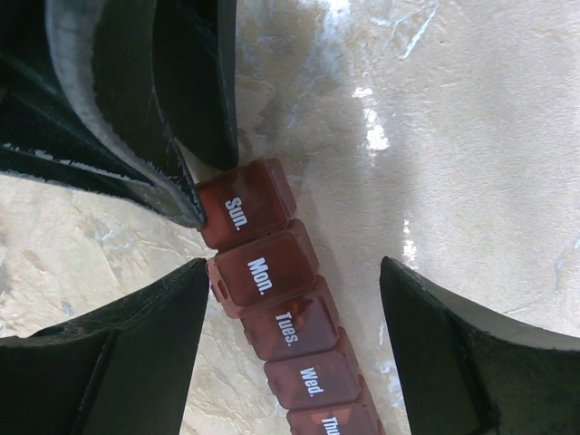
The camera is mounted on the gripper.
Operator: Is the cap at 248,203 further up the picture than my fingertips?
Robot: Yes.
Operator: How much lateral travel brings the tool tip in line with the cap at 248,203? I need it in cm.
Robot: Around 1.8 cm left.
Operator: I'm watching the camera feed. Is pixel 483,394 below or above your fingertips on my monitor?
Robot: In the image, pixel 483,394 is below the fingertips.
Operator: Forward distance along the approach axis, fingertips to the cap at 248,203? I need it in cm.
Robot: 1.4 cm.
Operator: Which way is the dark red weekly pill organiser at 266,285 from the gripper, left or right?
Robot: The answer is left.
